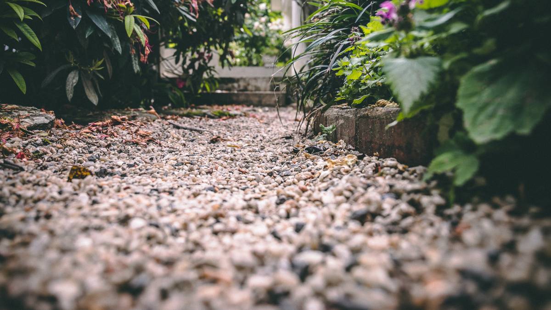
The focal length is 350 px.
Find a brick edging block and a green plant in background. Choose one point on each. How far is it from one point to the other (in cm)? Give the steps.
Brick edging block: at (377, 133), depth ≈ 77.5 cm
Green plant in background: at (362, 70), depth ≈ 83.4 cm
Offset across the image ≈ 15.5 cm
Depth offset = 83.4 - 77.5 = 5.9 cm
Straight-line distance = √(offset across the image² + depth offset²) = √(15.5² + 5.9²) = 16.6 cm
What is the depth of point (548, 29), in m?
0.491
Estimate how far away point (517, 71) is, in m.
0.475
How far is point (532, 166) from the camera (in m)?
0.518
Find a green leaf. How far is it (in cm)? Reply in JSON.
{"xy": [411, 77], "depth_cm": 51.2}
